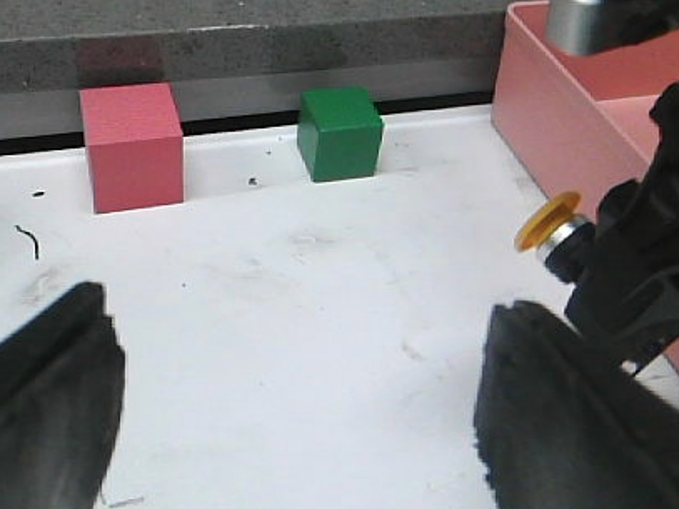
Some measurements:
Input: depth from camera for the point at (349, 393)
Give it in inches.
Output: Around 18.5 inches
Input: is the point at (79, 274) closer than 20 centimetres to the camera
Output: No
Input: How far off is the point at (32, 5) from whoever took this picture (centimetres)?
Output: Around 53.9 centimetres
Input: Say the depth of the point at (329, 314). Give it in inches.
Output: Around 20.0 inches
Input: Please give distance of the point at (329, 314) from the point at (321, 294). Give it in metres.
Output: Around 0.017 metres
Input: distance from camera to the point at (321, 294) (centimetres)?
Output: Around 51.9 centimetres
